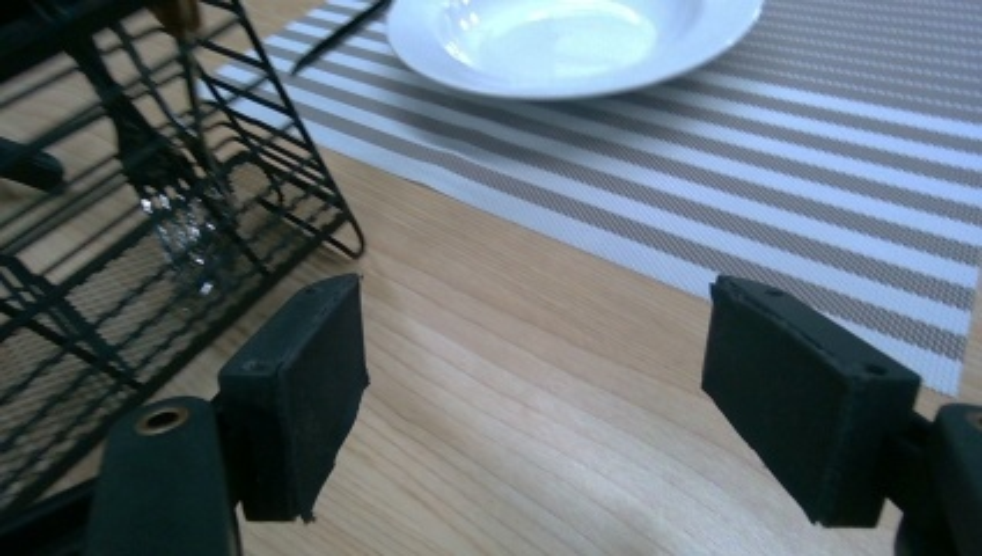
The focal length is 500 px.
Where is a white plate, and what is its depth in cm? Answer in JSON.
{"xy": [513, 49], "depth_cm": 31.5}
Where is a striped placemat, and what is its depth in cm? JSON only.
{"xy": [779, 170], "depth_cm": 23.0}
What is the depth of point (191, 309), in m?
0.23
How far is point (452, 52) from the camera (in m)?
0.30
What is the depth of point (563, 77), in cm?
28.8
